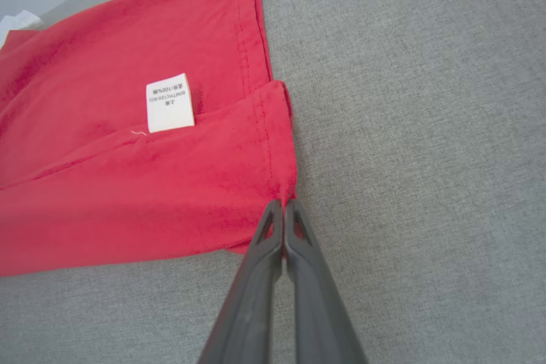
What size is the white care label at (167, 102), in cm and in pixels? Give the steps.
Real size ≈ 2.9 cm
Edge pixels: (163, 79), (172, 128)
Size in the image = sqrt((172 - 163)^2 + (128 - 79)^2) = 50 px
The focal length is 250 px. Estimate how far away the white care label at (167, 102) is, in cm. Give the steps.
Distance from the camera = focal length * real size / size in the image = 250 * 2.9 / 50 = 14.5 cm
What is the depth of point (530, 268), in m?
0.11
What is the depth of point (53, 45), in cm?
18.9
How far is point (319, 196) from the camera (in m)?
0.14
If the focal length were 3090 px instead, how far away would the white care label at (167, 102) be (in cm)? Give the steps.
Distance from the camera = focal length * real size / size in the image = 3090 * 2.9 / 50 = 179.2 cm
